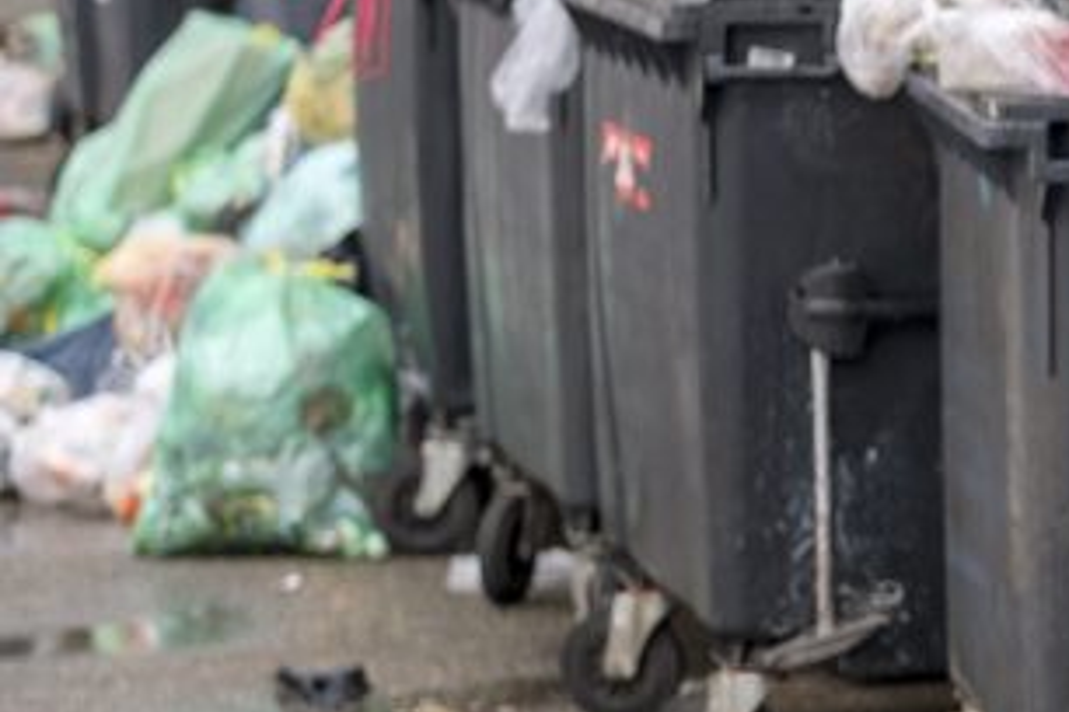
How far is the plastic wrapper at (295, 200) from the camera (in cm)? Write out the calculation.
Endpoints: (349, 139), (266, 254)
Actual span ≈ 34.0 cm
Apparent span = √((349 - 266)² + (254 - 139)²) = 142 px
Focal length ≈ 8660 px
Distance from the camera = focal length · actual span / apparent span = 8660 · 34.0 / 142 = 2073.5 cm
